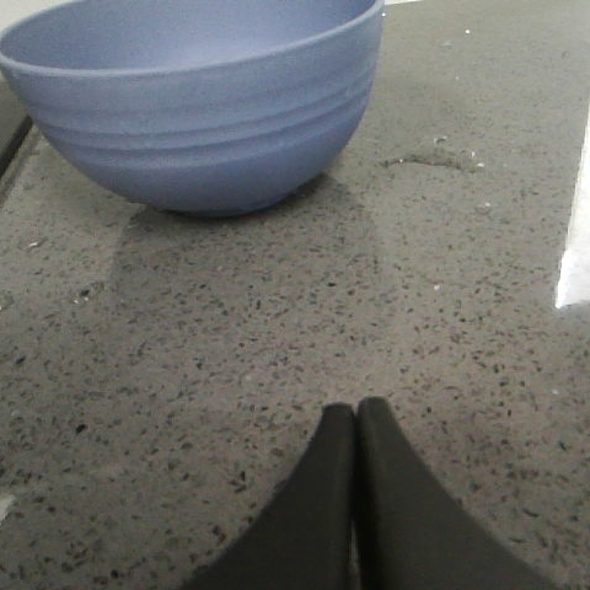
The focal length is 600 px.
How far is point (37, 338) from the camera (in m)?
0.20
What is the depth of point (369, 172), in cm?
27.7
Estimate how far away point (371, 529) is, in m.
0.08
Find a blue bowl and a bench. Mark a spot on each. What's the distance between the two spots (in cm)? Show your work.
Blue bowl: at (197, 100), depth ≈ 18.6 cm
Bench: at (515, 407), depth ≈ 16.2 cm
Offset in the image plane ≈ 12.9 cm
Depth offset = 18.6 - 16.2 = 2.4 cm
Distance = sqrt(offset in the image plane^2 + depth offset^2) = sqrt(12.9^2 + 2.4^2) = 13.1 cm
